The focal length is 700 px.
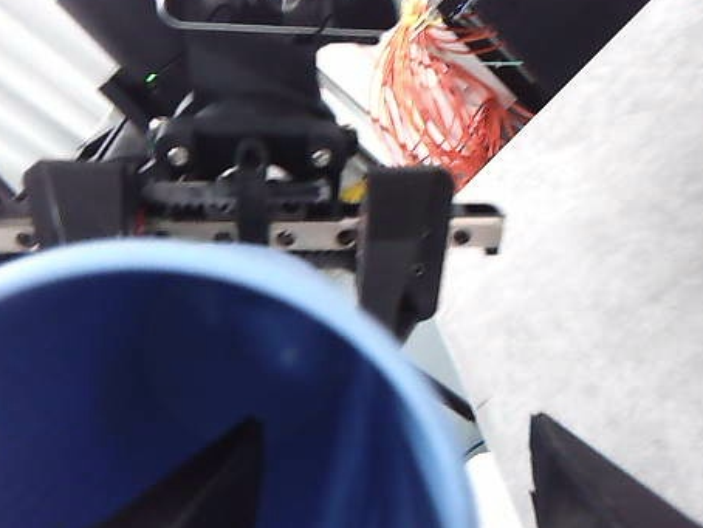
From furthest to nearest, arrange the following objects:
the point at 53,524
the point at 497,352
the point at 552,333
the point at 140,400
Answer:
the point at 497,352, the point at 552,333, the point at 140,400, the point at 53,524

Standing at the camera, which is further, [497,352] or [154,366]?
[497,352]

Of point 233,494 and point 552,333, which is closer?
point 233,494

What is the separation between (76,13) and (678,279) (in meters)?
0.44

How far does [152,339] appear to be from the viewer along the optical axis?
16.2 centimetres

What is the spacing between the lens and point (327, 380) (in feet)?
0.55

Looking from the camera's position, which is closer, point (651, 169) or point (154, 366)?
point (154, 366)

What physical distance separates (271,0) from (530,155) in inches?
24.29

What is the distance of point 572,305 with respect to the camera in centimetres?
58.0

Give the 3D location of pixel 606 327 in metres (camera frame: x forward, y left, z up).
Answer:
(0.536, -0.199, -0.050)

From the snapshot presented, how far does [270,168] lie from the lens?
0.731 ft

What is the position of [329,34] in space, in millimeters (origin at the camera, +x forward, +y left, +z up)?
(215, 7, 70)

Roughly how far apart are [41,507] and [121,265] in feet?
0.20

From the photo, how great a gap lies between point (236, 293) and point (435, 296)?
0.207 feet

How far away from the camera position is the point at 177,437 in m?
0.16

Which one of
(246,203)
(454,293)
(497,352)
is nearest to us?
(246,203)

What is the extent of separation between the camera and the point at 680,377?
0.46 metres

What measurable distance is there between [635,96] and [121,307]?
660 mm

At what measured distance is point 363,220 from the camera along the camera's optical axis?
194mm

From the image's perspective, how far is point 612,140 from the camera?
2.215 feet

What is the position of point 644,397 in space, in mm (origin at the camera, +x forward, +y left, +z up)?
(471, -202, -92)

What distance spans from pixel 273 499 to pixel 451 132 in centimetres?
193.3

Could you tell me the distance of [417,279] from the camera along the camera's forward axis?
20.0cm
